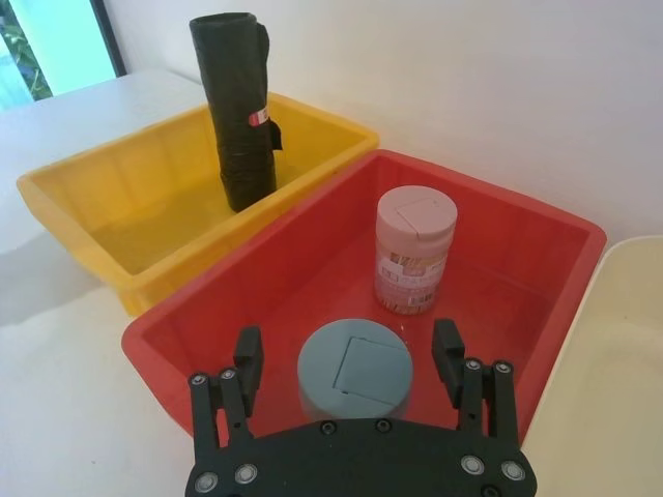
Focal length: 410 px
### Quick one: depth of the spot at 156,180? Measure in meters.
0.392 meters

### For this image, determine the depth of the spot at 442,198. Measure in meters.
0.261 meters

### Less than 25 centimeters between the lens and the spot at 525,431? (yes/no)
Yes

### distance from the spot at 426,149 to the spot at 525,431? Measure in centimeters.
30.3 centimeters

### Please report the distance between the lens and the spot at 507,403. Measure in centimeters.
13.6 centimeters

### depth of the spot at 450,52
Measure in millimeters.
339 millimeters

